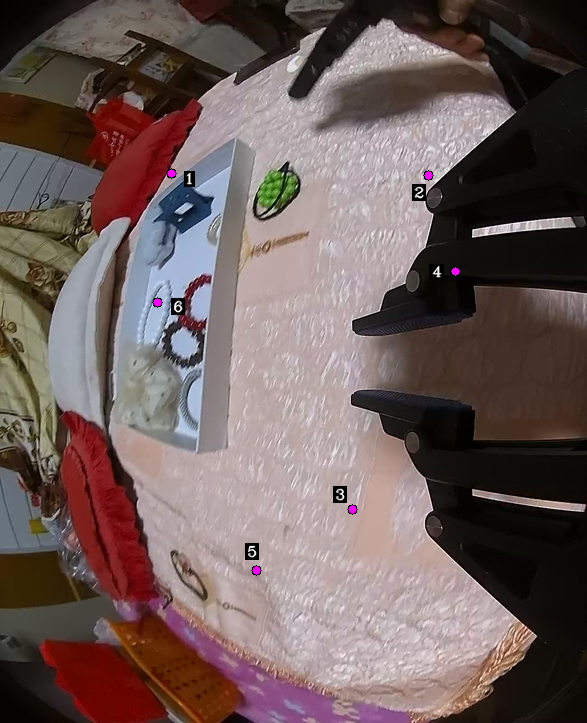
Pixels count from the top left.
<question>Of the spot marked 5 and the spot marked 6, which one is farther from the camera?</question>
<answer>the spot marked 6</answer>
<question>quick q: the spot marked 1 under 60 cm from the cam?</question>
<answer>yes</answer>
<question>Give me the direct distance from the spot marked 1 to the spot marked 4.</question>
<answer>about 54.6 cm</answer>
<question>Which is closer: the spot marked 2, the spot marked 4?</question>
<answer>the spot marked 4</answer>
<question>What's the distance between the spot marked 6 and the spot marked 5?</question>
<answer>about 33.2 cm</answer>
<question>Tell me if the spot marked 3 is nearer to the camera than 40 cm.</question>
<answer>yes</answer>
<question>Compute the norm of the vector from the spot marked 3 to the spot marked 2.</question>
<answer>about 23.8 cm</answer>
